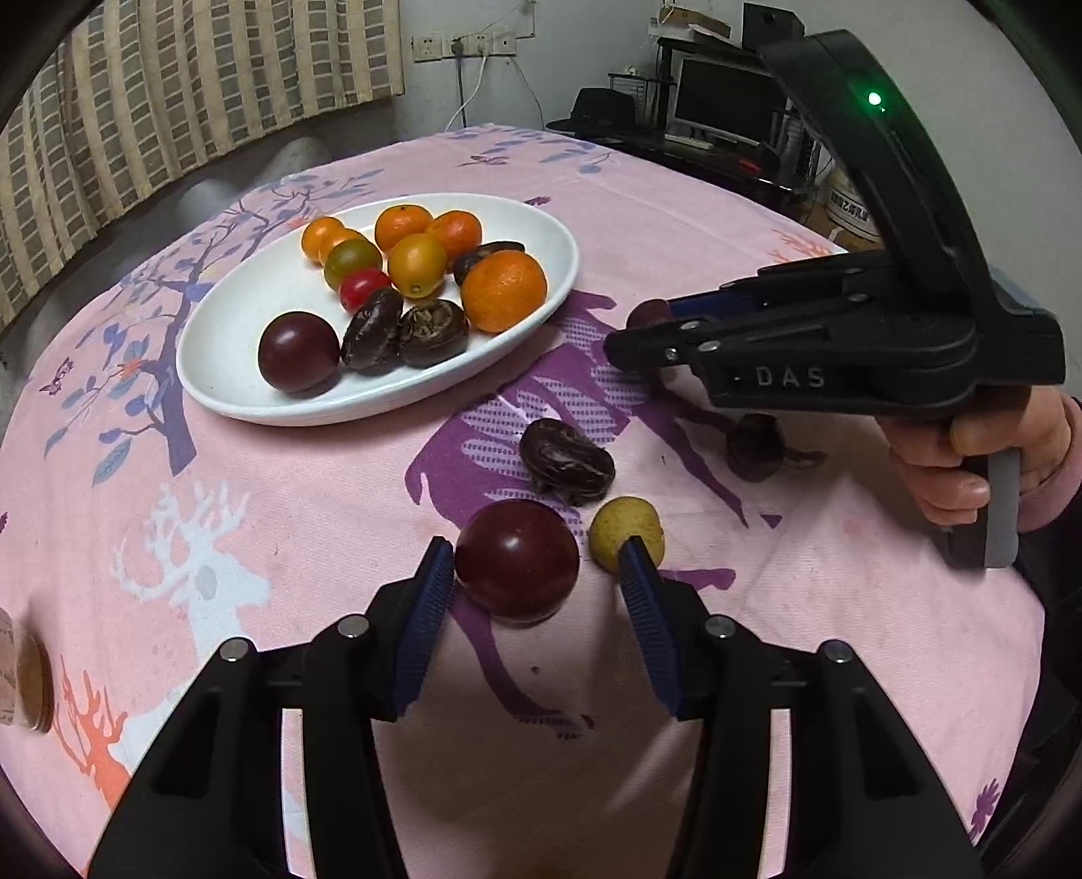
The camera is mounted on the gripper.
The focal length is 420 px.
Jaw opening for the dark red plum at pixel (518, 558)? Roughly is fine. Probably around 3 cm.
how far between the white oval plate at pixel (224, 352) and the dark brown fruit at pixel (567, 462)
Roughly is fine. My estimate is 22 cm.
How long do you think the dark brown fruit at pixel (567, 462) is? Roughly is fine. Somewhere around 4 cm.
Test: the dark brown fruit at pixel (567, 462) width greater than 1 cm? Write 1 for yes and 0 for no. 1
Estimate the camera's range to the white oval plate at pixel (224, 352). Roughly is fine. Estimated at 20 cm.
